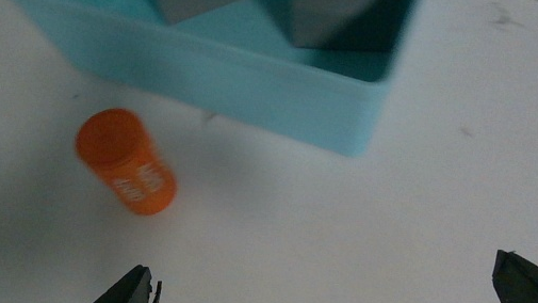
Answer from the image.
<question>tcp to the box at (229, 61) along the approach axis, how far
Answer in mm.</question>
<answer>Around 208 millimeters</answer>
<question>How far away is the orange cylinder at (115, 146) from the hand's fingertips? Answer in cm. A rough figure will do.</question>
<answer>Around 20 centimeters</answer>
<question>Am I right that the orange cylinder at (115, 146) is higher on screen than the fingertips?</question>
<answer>Yes</answer>
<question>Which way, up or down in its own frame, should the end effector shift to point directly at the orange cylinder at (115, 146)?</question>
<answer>Down</answer>
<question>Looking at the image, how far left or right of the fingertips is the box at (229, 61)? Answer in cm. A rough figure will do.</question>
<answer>Left 4 centimeters</answer>
